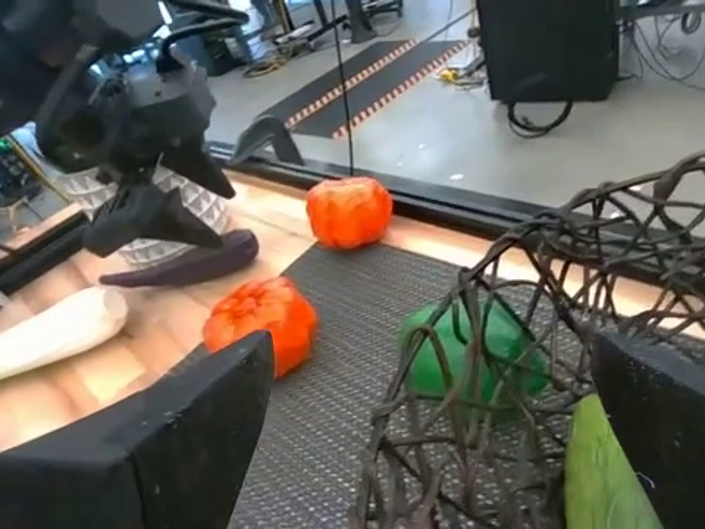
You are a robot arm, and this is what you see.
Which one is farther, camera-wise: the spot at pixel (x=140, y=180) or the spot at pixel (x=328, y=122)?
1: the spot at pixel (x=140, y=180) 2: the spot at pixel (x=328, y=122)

2: the spot at pixel (x=328, y=122)

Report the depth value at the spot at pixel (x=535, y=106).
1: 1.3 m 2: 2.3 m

2: 2.3 m

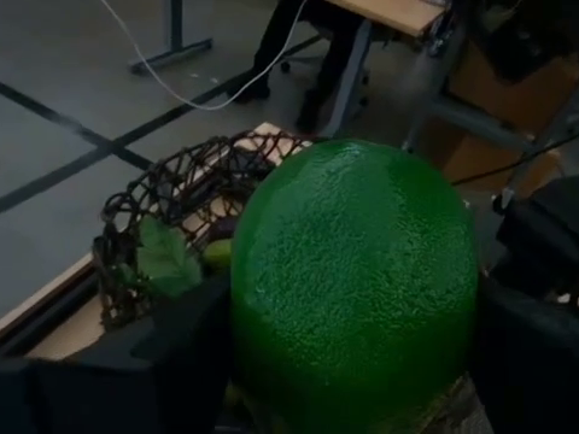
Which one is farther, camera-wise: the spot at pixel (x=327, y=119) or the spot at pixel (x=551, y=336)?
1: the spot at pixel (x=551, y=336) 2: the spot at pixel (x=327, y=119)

2: the spot at pixel (x=327, y=119)

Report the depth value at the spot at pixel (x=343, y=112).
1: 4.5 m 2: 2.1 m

2: 2.1 m

